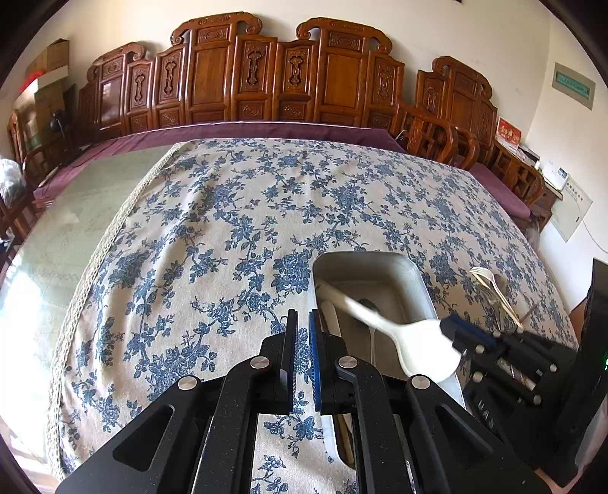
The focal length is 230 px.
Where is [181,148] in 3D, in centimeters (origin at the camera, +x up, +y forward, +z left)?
(29.1, 51.0, 32.3)

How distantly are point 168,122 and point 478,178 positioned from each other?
1684 millimetres

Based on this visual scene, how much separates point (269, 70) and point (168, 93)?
0.581 m

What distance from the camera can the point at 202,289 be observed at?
258mm

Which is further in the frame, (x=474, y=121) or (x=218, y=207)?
(x=474, y=121)

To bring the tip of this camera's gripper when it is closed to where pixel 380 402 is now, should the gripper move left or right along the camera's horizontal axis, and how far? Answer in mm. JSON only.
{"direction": "right", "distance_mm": 23}

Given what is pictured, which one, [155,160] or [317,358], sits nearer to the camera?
[317,358]

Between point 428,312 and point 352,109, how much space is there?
3.985ft

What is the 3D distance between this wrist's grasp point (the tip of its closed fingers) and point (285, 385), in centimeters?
5.9

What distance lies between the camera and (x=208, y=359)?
206 mm

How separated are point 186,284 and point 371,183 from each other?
1.315 feet

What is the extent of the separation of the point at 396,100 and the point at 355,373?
1.418 m

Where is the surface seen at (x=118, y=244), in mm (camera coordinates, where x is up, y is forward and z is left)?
(22, 287, 295)

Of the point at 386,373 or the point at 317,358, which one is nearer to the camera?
the point at 317,358

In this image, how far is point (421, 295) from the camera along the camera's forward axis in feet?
0.750

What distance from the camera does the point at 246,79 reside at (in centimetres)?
92.9

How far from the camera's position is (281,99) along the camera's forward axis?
1.013 metres

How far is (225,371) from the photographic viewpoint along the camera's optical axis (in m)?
0.200

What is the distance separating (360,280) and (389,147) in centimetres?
90.2

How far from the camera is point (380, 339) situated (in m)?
0.239

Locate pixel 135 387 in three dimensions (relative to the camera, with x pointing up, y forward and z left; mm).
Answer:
(-133, 166, 173)

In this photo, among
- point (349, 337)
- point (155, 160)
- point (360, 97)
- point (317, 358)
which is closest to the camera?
point (317, 358)

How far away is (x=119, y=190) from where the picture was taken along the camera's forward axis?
0.386 m

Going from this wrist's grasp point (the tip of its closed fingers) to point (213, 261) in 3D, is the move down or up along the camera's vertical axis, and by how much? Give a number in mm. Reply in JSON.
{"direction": "up", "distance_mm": 31}

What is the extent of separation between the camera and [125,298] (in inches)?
9.09

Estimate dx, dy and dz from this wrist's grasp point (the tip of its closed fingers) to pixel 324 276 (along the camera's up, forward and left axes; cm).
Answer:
(1.4, 13.3, -2.4)

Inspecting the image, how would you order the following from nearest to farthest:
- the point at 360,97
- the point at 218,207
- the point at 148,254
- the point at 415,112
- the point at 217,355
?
the point at 217,355 < the point at 148,254 < the point at 218,207 < the point at 415,112 < the point at 360,97
